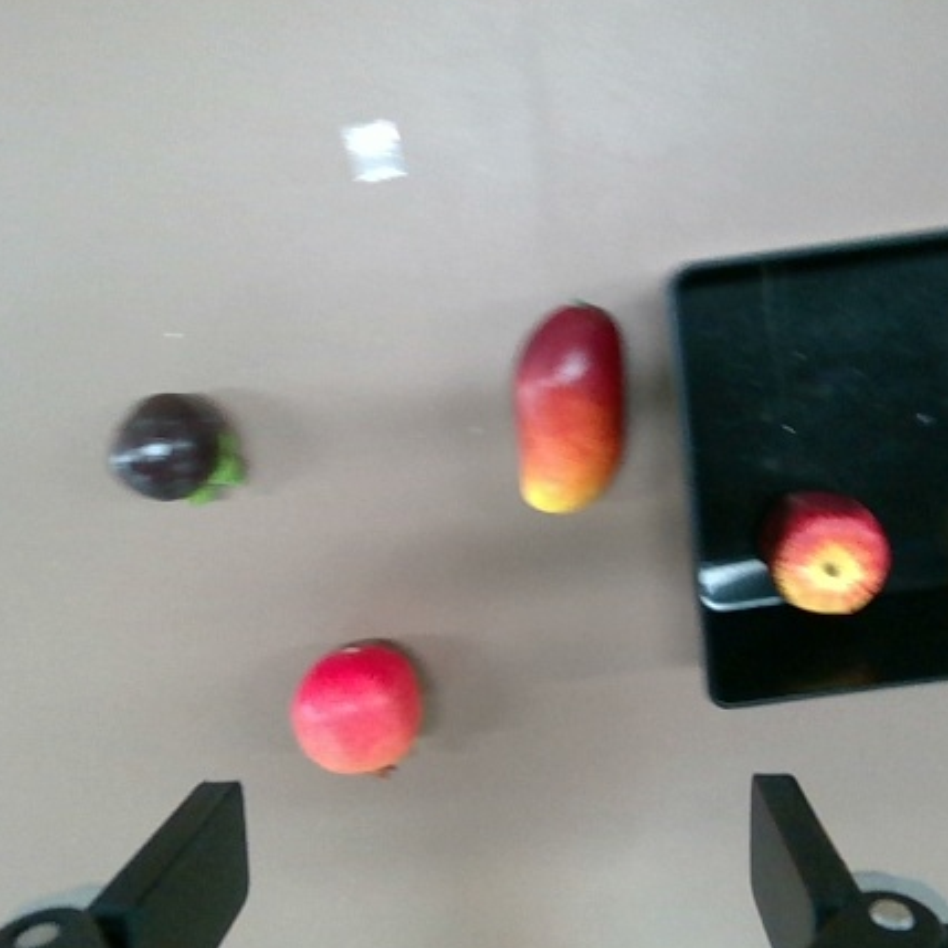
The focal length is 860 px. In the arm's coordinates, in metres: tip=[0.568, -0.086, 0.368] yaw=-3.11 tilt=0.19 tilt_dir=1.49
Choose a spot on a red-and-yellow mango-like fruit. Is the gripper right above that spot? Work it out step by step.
Red-and-yellow mango-like fruit: pixel (571, 407)
Where the gripper would land: (550, 429)
Offset right in the picture ≈ 0.011 m
Offset up in the picture ≈ 0.012 m
Picture right, in the arm's axes = (cos(yaw), sin(yaw)) = (cos(-3.11), sin(-3.11)) = (-1.000, -0.032)
Picture up, in the arm's axes = (-sin(yaw), cos(yaw)) = (0.032, -1.000)
Move = offset right · picture right + offset up · picture up = 0.011 · (-1.000, -0.032) + 0.012 · (0.032, -1.000) = (-0.011, -0.012) m
Target = tip + move = (0.568, -0.086) + (-0.011, -0.012) = (0.557, -0.098) m
Length of the move = √((-0.011)² + (-0.012)²) = 0.016 m
Lined up (within 0.02 m)? 0.016 < 0.02, so yes
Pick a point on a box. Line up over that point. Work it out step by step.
Box: pixel (838, 376)
Where the gripper would land: (550, 429)
Offset right in the picture ≈ 0.173 m
Offset up in the picture ≈ 0.016 m
Picture right, in the arm's axes = (cos(yaw), sin(yaw)) = (cos(-3.11), sin(-3.11)) = (-1.000, -0.032)
Picture up, in the arm's axes = (-sin(yaw), cos(yaw)) = (0.032, -1.000)
Move = offset right · picture right + offset up · picture up = 0.173 · (-1.000, -0.032) + 0.016 · (0.032, -1.000) = (-0.172, -0.022) m
Target = tip + move = (0.568, -0.086) + (-0.172, -0.022) = (0.396, -0.108) m
Length of the move = √((-0.172)² + (-0.022)²) = 0.173 m
Lined up already (within 0.02 m)? 0.173 ≥ 0.02, so no
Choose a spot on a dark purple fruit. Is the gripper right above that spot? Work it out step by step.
Dark purple fruit: pixel (171, 447)
Where the gripper would land: (550, 429)
Offset right in the picture ≈ -0.215 m
Offset up in the picture ≈ -0.009 m
Picture right, in the arm's axes = (cos(yaw), sin(yaw)) = (cos(-3.11), sin(-3.11)) = (-1.000, -0.032)
Picture up, in the arm's axes = (-sin(yaw), cos(yaw)) = (0.032, -1.000)
Move = offset right · picture right + offset up · picture up = -0.215 · (-1.000, -0.032) + (-0.009) · (0.032, -1.000) = (0.215, 0.016) m
Target = tip + move = (0.568, -0.086) + (0.215, 0.016) = (0.783, -0.070) m
Length of the move = √(0.215² + 0.016²) = 0.216 m
Lined up (within 0.02 m)? 0.216 ≥ 0.02, so no
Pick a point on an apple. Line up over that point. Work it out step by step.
Apple: pixel (827, 553)
Where the gripper would land: (550, 429)
Offset right in the picture ≈ 0.156 m
Offset up in the picture ≈ -0.076 m
Picture right, in the arm's axes = (cos(yaw), sin(yaw)) = (cos(-3.11), sin(-3.11)) = (-1.000, -0.032)
Picture up, in the arm's axes = (-sin(yaw), cos(yaw)) = (0.032, -1.000)
Move = offset right · picture right + offset up · picture up = 0.156 · (-1.000, -0.032) + (-0.076) · (0.032, -1.000) = (-0.158, 0.071) m
Target = tip + move = (0.568, -0.086) + (-0.158, 0.071) = (0.410, -0.015) m
Length of the move = √((-0.158)² + 0.071²) = 0.173 m
Lined up already (within 0.02 m)? 0.173 ≥ 0.02, so no
